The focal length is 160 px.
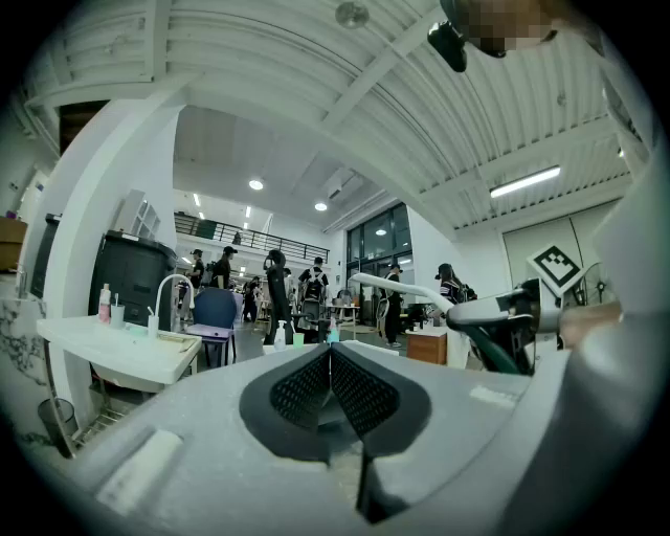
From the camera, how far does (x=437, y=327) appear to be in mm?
1758

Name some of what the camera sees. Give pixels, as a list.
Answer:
- squeegee [414,290]

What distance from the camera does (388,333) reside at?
289.4 cm

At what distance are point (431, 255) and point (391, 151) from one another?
121.38 inches

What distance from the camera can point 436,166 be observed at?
174.7 cm

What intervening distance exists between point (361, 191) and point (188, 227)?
253.13 inches

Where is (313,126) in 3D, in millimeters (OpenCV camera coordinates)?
(-171, -1337, 1215)

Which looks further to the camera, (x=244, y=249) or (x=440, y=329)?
(x=244, y=249)

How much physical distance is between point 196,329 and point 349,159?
213.8 cm

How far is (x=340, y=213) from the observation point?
6.54 m

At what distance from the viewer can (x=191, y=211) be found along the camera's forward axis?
447.7 centimetres

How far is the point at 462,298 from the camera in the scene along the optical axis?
1.37 m

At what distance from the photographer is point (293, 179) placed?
4898mm

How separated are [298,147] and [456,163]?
3840 mm

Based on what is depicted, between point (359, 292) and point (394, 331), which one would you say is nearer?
point (394, 331)

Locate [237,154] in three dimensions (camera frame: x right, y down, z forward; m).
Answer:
(-2.787, -3.303, 3.693)

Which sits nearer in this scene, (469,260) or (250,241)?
(469,260)

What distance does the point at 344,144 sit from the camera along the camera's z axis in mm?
1414
